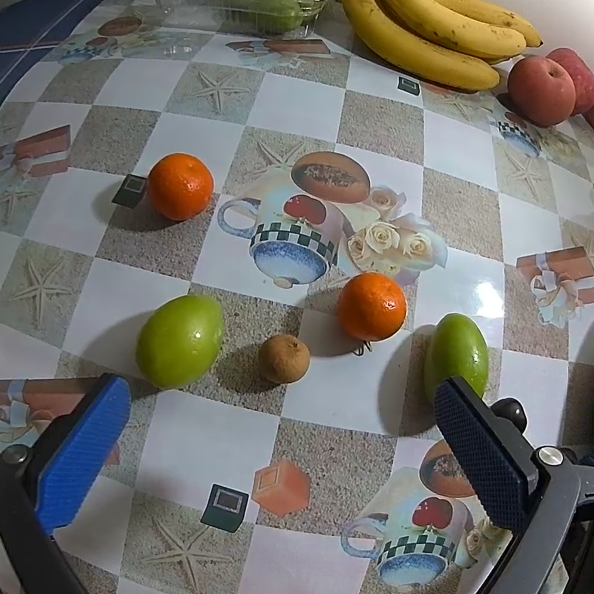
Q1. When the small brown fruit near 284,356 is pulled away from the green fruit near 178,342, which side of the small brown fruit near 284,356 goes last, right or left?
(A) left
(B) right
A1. A

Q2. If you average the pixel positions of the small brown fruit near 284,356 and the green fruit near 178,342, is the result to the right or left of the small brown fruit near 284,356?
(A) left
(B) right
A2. A

